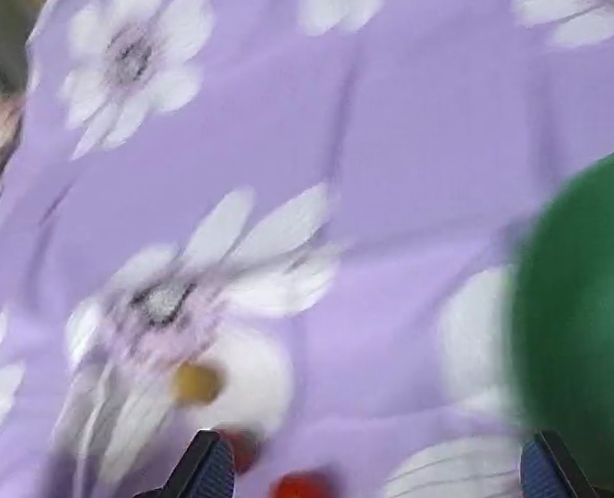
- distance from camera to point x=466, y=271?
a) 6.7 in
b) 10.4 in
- b
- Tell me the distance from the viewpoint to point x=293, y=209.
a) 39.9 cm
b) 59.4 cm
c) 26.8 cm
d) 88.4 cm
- a
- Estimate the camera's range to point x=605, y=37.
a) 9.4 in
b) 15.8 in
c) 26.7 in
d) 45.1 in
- b
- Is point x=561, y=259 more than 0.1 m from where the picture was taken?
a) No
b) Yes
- b
